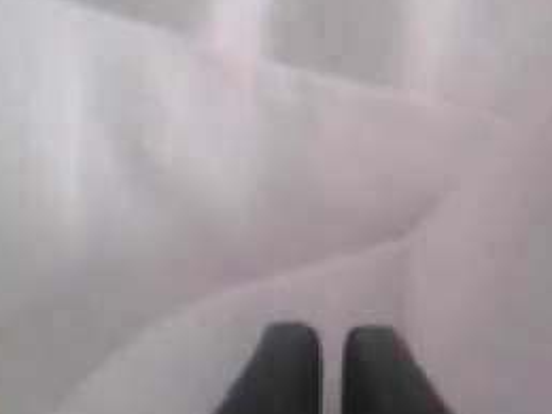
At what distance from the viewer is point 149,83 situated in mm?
193

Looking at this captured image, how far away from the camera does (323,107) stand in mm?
198

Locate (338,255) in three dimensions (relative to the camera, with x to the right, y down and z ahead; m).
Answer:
(0.012, 0.009, 0.192)

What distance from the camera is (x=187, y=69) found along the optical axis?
19.5cm

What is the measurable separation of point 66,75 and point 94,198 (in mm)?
23

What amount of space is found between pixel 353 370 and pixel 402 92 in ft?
0.359

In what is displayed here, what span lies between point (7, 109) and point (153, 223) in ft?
0.106

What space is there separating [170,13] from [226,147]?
2.7 centimetres

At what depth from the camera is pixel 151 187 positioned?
189mm

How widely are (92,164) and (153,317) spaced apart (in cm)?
2.9

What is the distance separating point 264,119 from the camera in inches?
7.72

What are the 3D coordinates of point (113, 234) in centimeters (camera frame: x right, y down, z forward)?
(-2.8, 0.5, 18.7)

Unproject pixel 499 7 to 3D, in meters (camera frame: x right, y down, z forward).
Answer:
(0.046, -0.041, 0.210)

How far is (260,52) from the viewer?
199 millimetres

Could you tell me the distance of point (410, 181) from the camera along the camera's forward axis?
0.198 metres

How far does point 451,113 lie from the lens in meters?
0.202

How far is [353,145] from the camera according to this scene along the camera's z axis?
0.198 meters

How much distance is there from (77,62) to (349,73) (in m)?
0.051
